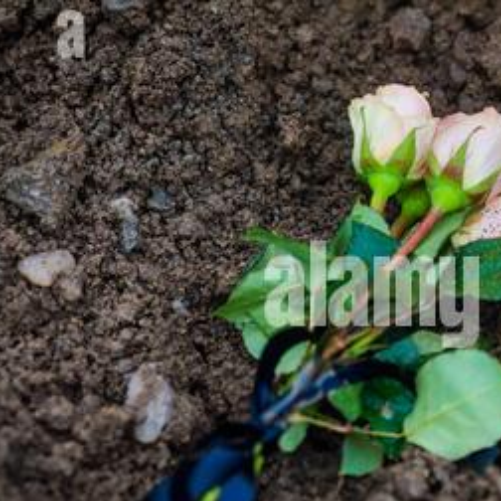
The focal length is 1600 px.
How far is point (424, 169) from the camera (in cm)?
67.8
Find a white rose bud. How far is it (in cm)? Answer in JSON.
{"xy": [390, 138], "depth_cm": 66.7}
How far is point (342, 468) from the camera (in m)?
0.63
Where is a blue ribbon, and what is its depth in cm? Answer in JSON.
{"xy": [243, 446], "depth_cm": 60.3}
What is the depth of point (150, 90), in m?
0.72
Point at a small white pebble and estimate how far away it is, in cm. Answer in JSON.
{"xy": [150, 402], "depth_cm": 64.7}
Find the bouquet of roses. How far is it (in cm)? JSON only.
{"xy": [364, 329], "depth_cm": 64.6}
